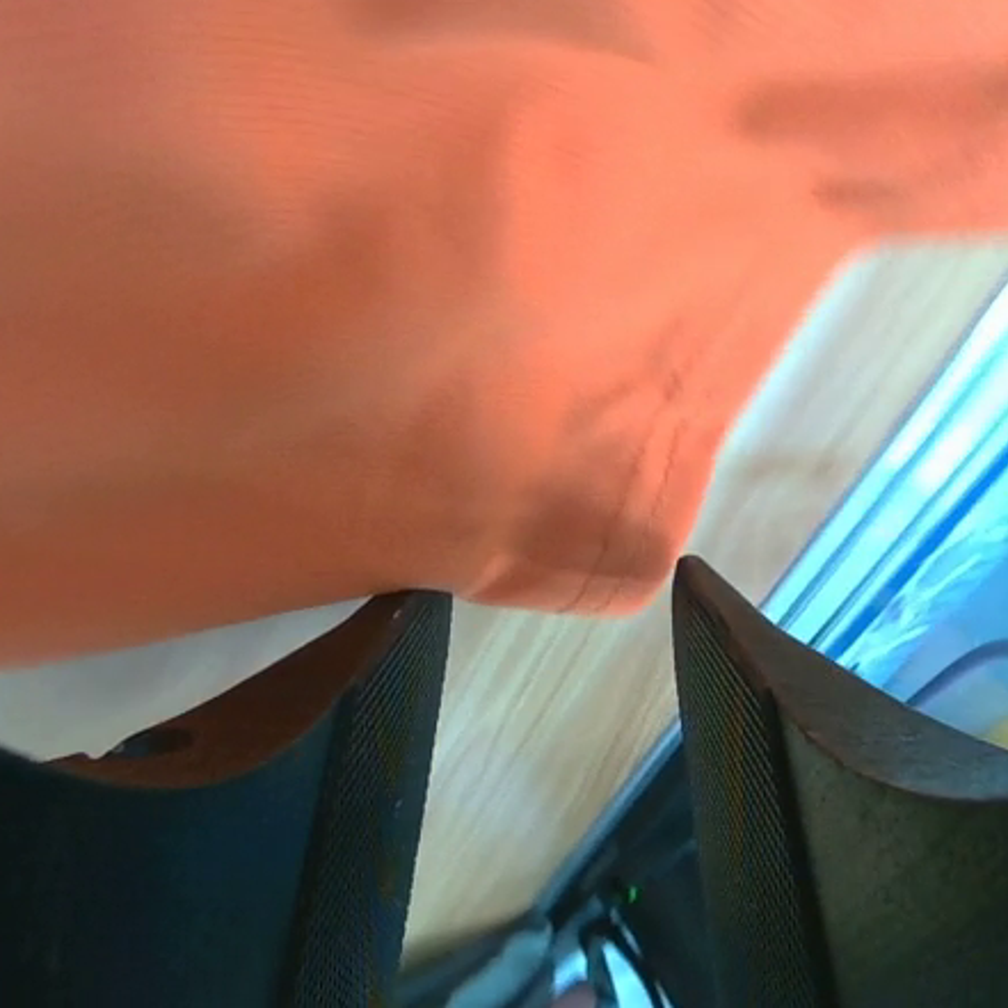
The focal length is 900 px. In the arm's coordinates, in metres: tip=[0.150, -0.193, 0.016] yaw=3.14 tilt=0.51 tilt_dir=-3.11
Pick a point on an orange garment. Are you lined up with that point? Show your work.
Orange garment: at (289, 259)
Spot straight below the gripper: (530, 543)
Offset right in the picture ≈ -0.026 m
Offset up in the picture ≈ 0.068 m
Picture right, in the arm's axes = (cos(yaw), sin(yaw)) = (cos(3.14), sin(3.14)) = (-1.000, 0.002)
Picture up, in the arm's axes = (-sin(yaw), cos(yaw)) = (-0.002, -1.000)
Move = offset right × picture right + offset up × picture up = -0.026 × (-1.000, 0.002) + 0.068 × (-0.002, -1.000) = (0.026, -0.068) m
Target = tip + move = (0.150, -0.193) + (0.026, -0.068) = (0.176, -0.261) m
Length of the move = √(0.026² + (-0.068)²) = 0.073 m
Lined up (within 0.02 m)? 0.073 ≥ 0.02, so no
